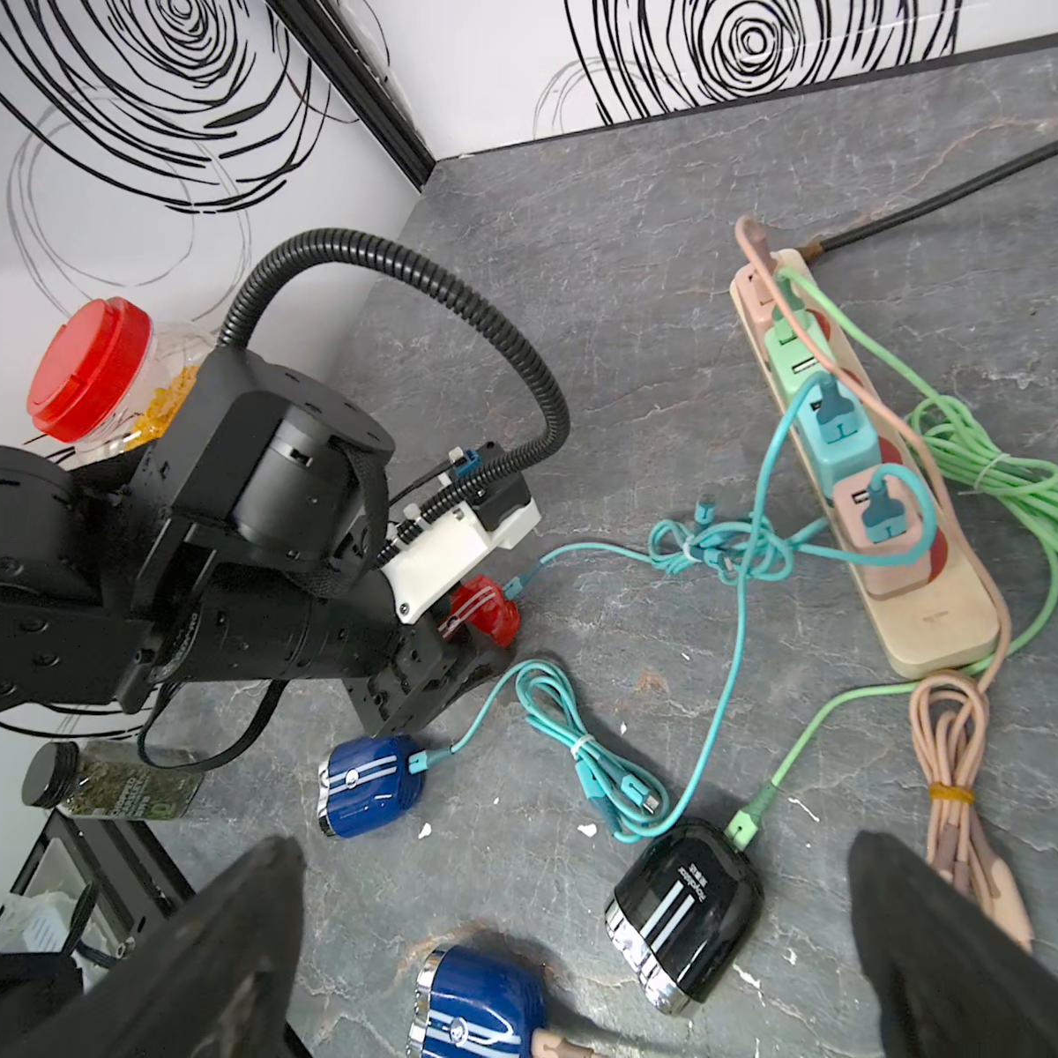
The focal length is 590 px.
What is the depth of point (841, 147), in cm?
42.2
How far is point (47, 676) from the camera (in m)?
0.191
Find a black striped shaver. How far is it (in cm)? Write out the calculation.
Position in the image: (683, 917)
Edge pixels: (634, 972), (737, 849)
Apparent size = √((737 − 634)² + (972 − 849)²) = 160 px
True size ≈ 6.8 cm
Depth = focal length × true size ÷ apparent size = 590 × 6.8 ÷ 160 = 25.1 cm
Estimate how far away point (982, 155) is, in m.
0.367
